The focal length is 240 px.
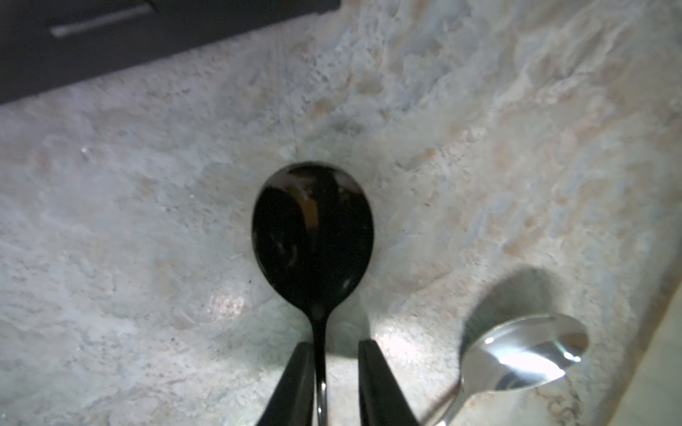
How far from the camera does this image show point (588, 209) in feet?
0.29

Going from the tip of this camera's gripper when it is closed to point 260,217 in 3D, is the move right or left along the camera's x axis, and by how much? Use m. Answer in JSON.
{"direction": "left", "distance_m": 0.026}

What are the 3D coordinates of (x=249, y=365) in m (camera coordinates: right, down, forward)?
(-0.035, 0.056, 0.096)

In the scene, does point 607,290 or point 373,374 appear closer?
point 373,374

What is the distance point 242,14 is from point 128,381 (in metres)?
0.13

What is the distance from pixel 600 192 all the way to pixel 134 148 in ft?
0.54

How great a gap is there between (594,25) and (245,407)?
0.18 meters

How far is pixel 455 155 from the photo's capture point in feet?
0.27

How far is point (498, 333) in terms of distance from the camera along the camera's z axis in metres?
0.09

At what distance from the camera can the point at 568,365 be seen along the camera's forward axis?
0.258ft

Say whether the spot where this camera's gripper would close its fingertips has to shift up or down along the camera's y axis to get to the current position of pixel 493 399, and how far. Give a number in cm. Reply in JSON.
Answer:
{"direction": "down", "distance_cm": 2.4}

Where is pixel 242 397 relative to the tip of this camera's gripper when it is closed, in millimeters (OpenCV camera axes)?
(-39, 20, 3)

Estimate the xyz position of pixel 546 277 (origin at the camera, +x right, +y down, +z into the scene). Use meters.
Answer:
(0.082, 0.022, 0.093)

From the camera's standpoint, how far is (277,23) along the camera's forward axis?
7.3cm

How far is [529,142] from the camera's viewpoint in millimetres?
83

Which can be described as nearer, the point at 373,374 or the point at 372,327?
the point at 373,374

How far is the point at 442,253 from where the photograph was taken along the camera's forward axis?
3.54 inches

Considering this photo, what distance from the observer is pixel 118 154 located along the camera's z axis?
7.8 cm

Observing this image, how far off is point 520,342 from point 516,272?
2.4cm

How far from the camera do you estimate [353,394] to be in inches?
3.94

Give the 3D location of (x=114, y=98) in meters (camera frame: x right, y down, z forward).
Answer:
(-0.070, -0.035, 0.075)

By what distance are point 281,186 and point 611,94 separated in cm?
11.6

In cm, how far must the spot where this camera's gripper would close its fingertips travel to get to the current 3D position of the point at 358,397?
2.3

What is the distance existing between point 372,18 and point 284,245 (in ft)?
0.24
